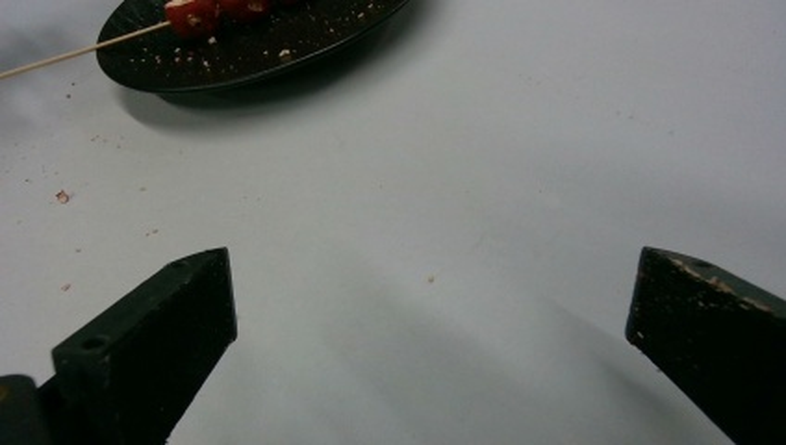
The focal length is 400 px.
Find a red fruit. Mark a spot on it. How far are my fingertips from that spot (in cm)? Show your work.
Where the fingertips would meet: at (424, 245), depth ≈ 11.2 cm
Red fruit: at (184, 19), depth ≈ 23.0 cm
Forward = object depth - fingertip depth = 23.0 - 11.2 = 11.8 cm
Right of the fingertips ≈ -12.8 cm
Down from the fingertips ≈ -12.3 cm
Total distance = √(forward² + right² + down²) = √(11.8² + (-12.8)² + (-12.3)²) = 21.3 cm
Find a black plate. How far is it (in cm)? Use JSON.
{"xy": [156, 63], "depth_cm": 22.0}
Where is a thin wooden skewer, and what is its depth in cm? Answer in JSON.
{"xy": [123, 38], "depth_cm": 23.5}
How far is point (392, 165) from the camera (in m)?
0.165
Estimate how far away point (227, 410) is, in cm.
11.8
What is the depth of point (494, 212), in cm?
14.2
